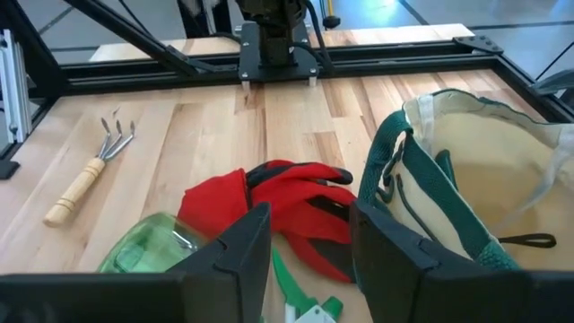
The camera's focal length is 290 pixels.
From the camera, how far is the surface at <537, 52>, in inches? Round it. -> 87in
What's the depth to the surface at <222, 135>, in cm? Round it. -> 39cm
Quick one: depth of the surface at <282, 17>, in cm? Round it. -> 41cm
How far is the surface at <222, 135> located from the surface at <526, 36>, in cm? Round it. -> 308cm
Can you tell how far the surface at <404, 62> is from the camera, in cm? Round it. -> 48cm
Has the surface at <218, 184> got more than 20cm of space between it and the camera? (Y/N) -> Y
